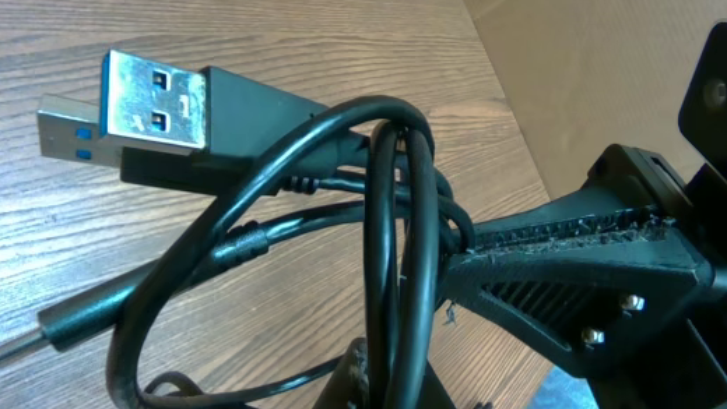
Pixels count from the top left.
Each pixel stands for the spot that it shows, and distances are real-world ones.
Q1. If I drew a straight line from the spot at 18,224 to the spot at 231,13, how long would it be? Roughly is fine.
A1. It comes to 285 millimeters.

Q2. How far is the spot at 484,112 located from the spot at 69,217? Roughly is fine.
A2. I'd say 616 millimeters.

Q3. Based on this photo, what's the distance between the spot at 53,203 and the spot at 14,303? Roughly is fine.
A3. Best guess: 71 millimeters.

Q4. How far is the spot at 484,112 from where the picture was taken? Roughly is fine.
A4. Its depth is about 760 millimeters.

